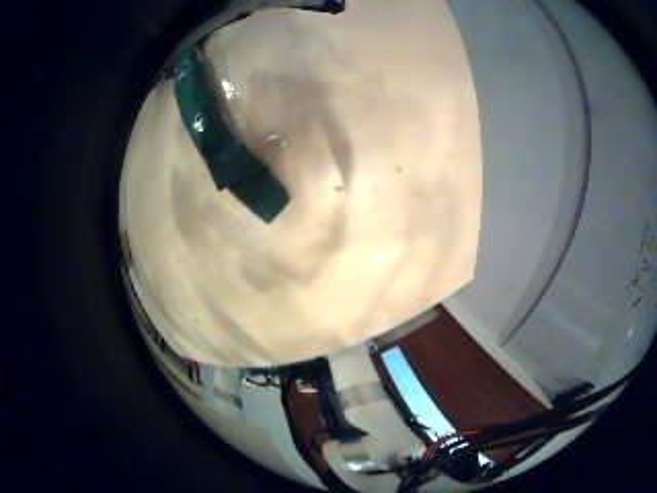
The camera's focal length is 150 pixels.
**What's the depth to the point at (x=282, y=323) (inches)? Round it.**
It's about 7 inches away.

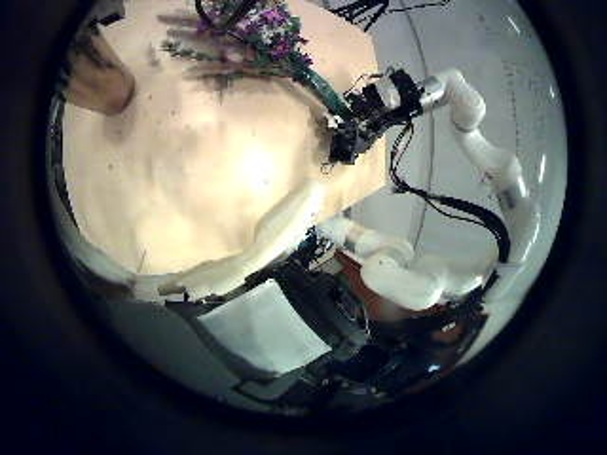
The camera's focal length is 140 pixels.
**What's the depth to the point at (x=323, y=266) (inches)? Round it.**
It's about 55 inches away.

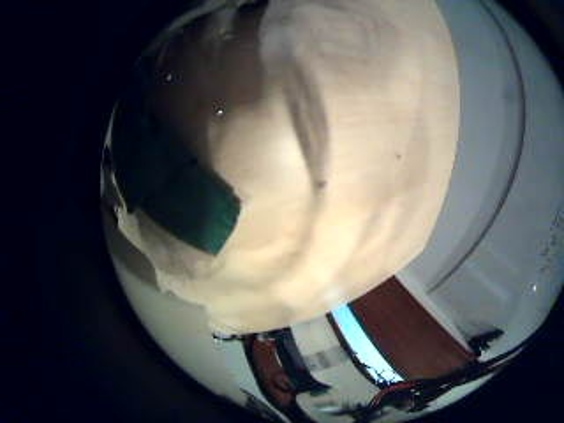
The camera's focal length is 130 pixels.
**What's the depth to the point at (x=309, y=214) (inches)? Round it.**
It's about 4 inches away.

